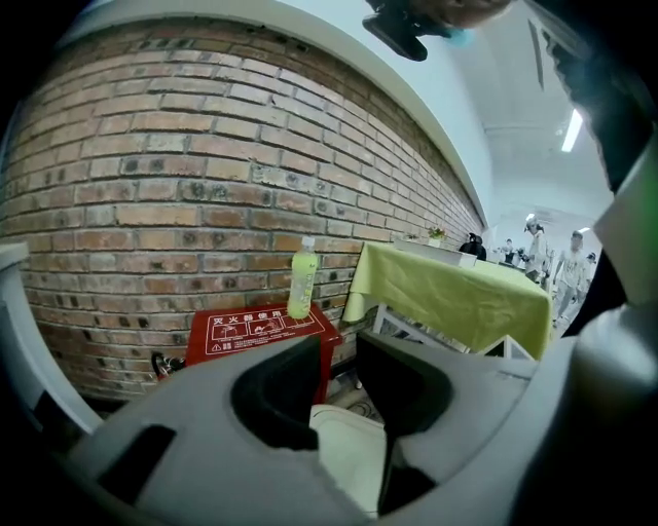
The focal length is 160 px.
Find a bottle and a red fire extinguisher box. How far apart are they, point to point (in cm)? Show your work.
Bottle: at (304, 262), depth ≈ 36.8 cm
Red fire extinguisher box: at (222, 333), depth ≈ 29.3 cm
Gap across the image ≈ 24.5 cm
Depth gap = 36.8 − 29.3 = 7.5 cm
Straight-line distance = √(gap across the image² + depth gap²) = √(24.5² + 7.5²) = 25.6 cm
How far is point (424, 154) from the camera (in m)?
0.736
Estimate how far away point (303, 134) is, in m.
0.385
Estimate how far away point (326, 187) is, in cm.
47.3
